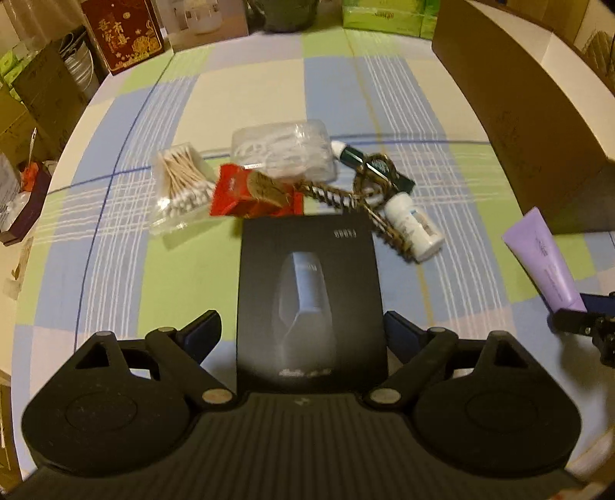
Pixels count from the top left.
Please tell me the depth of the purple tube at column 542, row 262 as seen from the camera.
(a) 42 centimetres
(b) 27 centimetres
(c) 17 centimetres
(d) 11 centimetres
c
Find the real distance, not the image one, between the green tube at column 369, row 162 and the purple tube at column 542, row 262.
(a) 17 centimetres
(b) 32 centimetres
a
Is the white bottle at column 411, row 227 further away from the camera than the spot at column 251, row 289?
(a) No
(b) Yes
b
